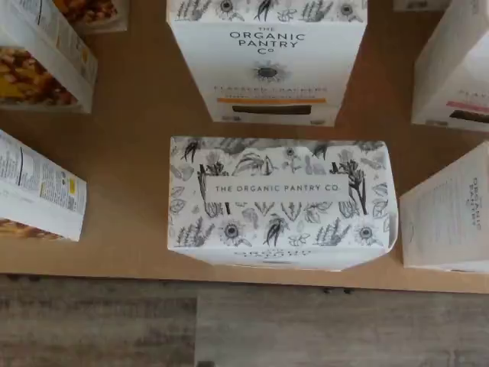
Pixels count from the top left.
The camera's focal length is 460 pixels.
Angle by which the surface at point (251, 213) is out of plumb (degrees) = 82
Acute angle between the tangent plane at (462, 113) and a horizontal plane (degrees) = 86
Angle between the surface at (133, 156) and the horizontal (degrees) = 0
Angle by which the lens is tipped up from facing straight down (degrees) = 14
